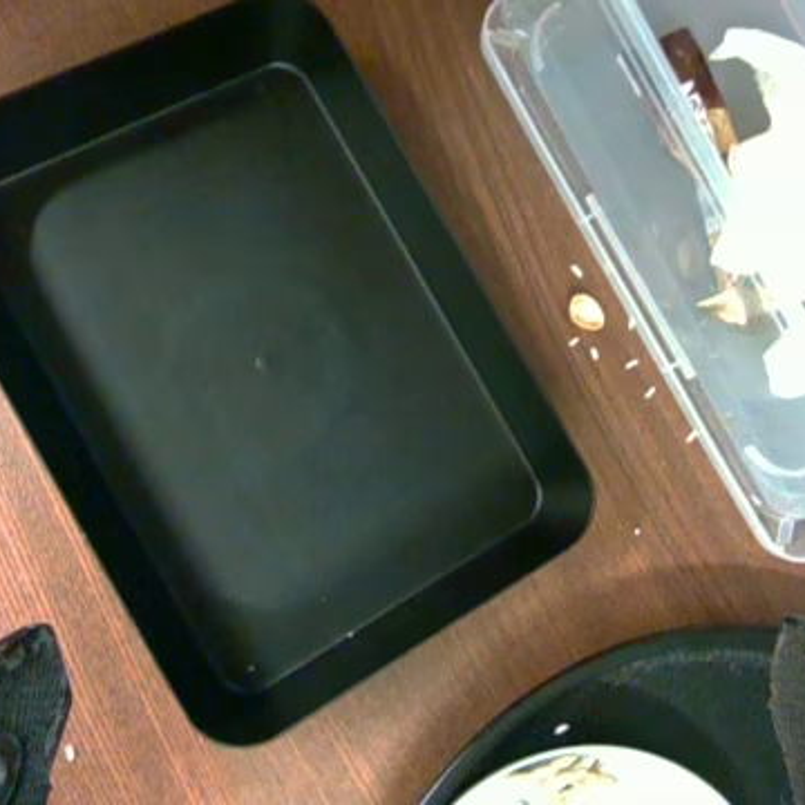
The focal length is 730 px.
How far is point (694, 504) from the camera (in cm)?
36.5
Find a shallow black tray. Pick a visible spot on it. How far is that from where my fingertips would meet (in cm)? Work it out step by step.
Where the fingertips would meet: at (417, 660), depth ≈ 9.5 cm
Shallow black tray: at (280, 405), depth ≈ 33.0 cm
Forward = object depth - fingertip depth = 33.0 - 9.5 = 23.5 cm
Right of the fingertips ≈ -6.4 cm
Down from the fingertips ≈ -3.3 cm
Distance = √(forward² + right² + down²) = √(23.5² + (-6.4)² + (-3.3)²) = 24.6 cm
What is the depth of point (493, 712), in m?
0.33
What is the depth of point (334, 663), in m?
0.31
